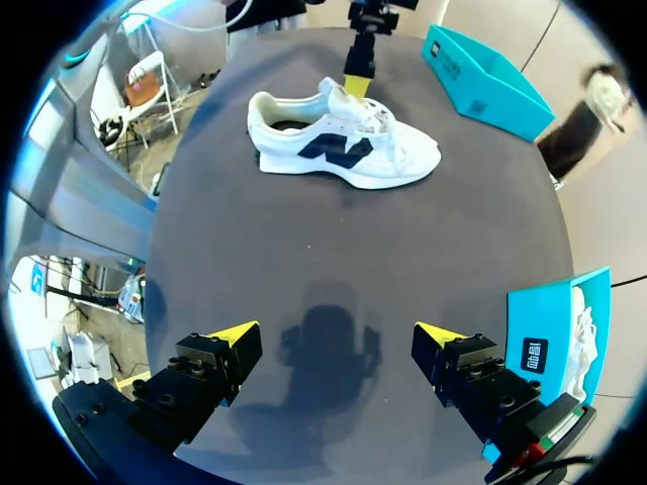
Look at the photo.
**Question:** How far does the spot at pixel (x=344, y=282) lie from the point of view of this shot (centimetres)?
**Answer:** Depth: 27.8 centimetres.

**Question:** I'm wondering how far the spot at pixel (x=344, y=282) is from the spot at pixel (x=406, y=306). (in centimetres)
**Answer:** My estimate is 9.3 centimetres.

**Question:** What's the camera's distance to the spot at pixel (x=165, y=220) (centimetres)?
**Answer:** About 29.2 centimetres from the camera.

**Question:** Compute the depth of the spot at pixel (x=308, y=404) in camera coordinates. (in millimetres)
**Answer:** Roughly 237 millimetres from the viewpoint.

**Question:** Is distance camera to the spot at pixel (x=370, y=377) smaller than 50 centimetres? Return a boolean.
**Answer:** true

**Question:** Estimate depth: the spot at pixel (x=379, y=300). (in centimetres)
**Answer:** 27.4 centimetres or so.

